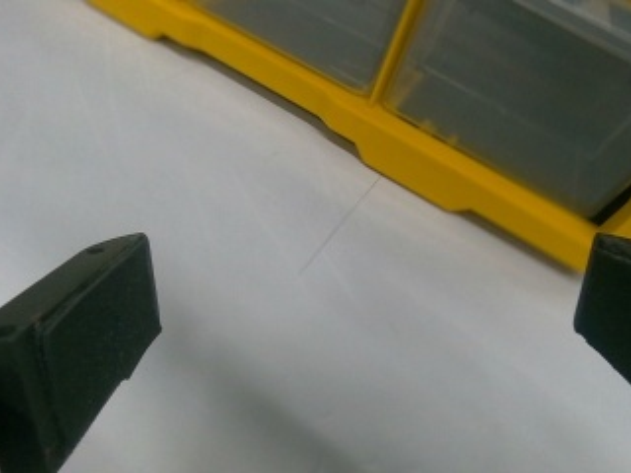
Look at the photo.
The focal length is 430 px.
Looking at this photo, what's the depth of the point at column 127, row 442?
It's roughly 0.114 m from the lens.
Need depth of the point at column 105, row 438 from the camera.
Approximately 0.114 m.
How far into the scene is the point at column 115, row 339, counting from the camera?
Maybe 0.075 m.
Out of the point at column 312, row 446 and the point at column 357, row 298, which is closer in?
The point at column 312, row 446 is the nearer one.
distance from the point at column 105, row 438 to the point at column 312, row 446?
Close to 0.056 m.
